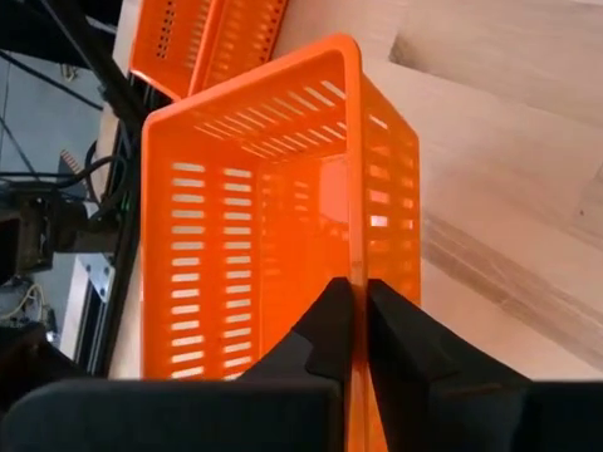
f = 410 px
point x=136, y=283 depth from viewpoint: 47.7 centimetres.
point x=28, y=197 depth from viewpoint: 42.0 centimetres.
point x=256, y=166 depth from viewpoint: 20.1 centimetres.
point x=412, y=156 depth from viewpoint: 15.6 centimetres.
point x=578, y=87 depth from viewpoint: 17.0 centimetres.
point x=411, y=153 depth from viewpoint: 15.5 centimetres.
